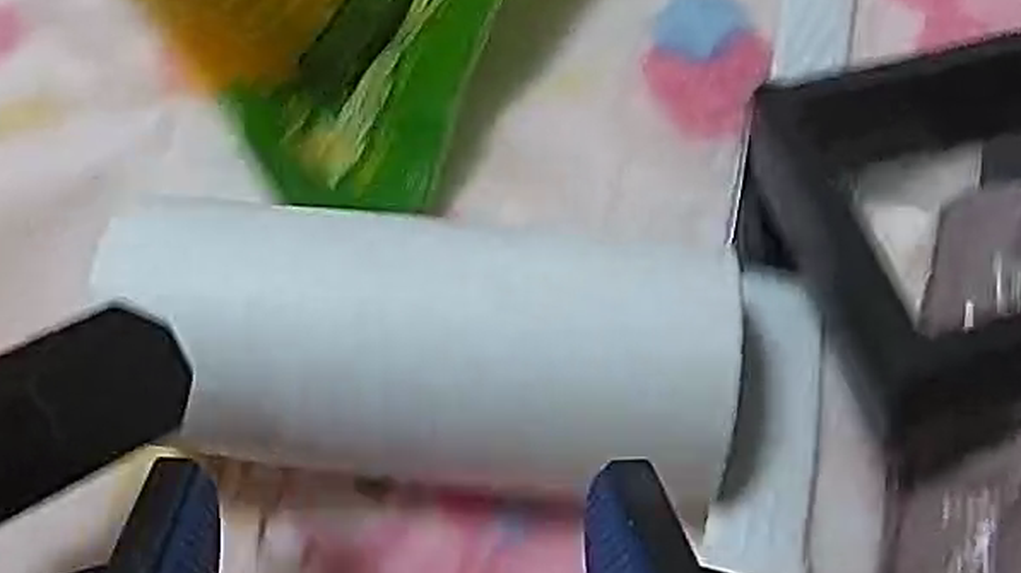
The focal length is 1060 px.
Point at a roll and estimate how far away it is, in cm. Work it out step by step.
Location: (413, 349)
Endpoints: (399, 477), (428, 218)
Apparent size = √((428 − 399)² + (477 − 218)²) = 261 px
Physical size ≈ 3.9 cm
Depth = focal length × physical size ÷ apparent size = 1060 × 3.9 ÷ 261 = 15.8 cm
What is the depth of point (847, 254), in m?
0.144
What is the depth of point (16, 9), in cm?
27.3
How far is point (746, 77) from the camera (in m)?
0.198
